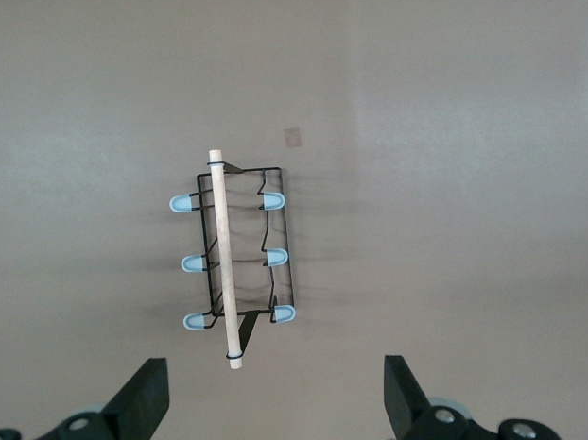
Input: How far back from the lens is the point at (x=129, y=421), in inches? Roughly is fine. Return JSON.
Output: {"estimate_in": 5}
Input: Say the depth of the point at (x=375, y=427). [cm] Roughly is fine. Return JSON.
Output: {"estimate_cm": 60}
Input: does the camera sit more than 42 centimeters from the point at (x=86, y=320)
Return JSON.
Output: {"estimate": true}
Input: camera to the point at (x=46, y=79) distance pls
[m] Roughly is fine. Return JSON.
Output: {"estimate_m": 0.57}
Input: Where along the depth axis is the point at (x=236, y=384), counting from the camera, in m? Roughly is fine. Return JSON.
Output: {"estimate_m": 0.60}
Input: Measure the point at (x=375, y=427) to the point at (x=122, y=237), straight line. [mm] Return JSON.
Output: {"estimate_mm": 522}
